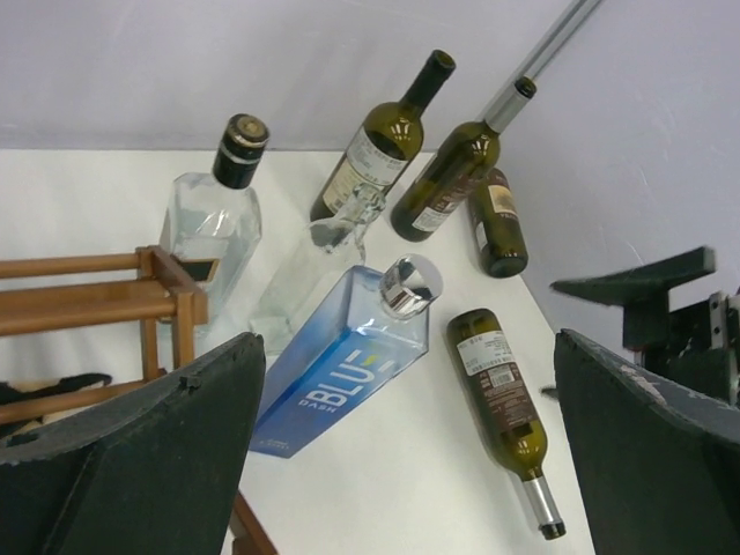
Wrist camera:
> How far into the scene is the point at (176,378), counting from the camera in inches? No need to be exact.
4 inches or so.
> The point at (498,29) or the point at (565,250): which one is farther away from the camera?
That would be the point at (565,250).
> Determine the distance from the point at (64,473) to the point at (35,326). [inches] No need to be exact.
Approximately 10 inches.
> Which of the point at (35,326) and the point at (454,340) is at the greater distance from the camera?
The point at (454,340).
